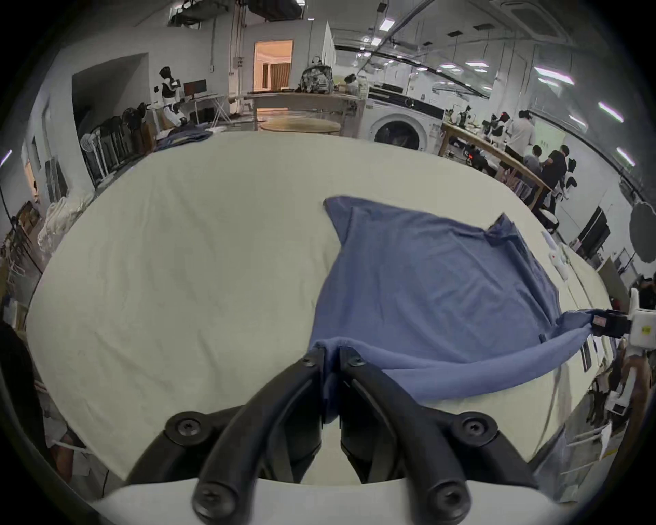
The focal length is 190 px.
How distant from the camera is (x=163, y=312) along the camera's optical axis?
7.63 inches

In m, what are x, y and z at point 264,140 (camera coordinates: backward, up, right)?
(-0.640, 0.480, -0.251)

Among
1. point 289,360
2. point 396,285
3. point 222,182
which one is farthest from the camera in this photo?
point 222,182

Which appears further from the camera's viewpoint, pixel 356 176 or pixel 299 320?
pixel 356 176

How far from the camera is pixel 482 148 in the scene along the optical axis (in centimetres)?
108.0

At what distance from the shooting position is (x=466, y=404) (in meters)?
0.139

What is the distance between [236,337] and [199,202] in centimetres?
30.5

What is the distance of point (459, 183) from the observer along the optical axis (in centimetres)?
60.7

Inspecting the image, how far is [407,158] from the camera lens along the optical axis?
685 millimetres

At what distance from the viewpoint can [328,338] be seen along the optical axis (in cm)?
20.9

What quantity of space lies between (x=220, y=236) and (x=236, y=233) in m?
0.029

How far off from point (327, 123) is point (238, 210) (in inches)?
64.78

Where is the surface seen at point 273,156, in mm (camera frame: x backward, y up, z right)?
(-523, 324, -166)

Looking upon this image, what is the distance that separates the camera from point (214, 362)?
174 millimetres

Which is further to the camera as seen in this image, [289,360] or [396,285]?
[396,285]

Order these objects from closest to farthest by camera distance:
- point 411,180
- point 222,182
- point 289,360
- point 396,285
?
point 289,360 < point 396,285 < point 222,182 < point 411,180

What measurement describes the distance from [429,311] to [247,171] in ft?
1.667

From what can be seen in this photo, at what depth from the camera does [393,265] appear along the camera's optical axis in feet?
0.946

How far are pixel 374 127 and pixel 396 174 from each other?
3.008ft

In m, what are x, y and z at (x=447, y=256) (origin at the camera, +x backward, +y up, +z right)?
(-0.319, 0.013, 0.222)

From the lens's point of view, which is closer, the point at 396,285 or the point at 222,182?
the point at 396,285

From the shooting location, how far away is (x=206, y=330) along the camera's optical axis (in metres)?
0.195
